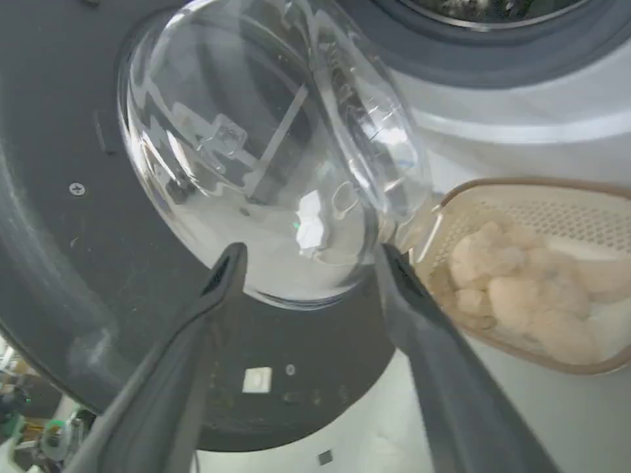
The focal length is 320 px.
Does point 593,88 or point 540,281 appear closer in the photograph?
point 593,88

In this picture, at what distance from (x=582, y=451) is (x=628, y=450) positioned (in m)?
0.05

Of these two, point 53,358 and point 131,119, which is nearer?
point 53,358

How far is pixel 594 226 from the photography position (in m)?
0.46

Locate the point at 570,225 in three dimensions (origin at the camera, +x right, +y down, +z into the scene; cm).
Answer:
(37.7, -1.6, 48.0)

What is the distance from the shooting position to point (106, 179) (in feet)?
0.56

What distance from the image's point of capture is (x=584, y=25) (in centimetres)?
27.8

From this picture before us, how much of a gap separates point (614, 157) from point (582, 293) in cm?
17.1

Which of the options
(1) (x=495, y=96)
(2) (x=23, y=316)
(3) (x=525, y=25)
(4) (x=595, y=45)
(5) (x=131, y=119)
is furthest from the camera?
(1) (x=495, y=96)

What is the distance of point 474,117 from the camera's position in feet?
1.42

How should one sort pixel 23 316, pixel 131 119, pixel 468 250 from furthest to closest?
1. pixel 468 250
2. pixel 131 119
3. pixel 23 316

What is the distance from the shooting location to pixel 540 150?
0.44m

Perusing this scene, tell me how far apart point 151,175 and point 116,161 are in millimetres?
19

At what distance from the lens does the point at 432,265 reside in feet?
1.77

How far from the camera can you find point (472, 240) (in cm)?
52.5

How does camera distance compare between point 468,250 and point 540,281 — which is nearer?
point 540,281

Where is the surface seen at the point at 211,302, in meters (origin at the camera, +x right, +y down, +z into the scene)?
(-0.027, 0.017, 0.082)

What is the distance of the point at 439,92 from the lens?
0.44 metres

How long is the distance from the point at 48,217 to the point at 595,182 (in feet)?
1.88

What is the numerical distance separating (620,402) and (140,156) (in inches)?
23.92

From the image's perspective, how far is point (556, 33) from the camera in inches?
11.86

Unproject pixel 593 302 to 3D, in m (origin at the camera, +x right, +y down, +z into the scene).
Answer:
(0.358, 0.085, 0.418)
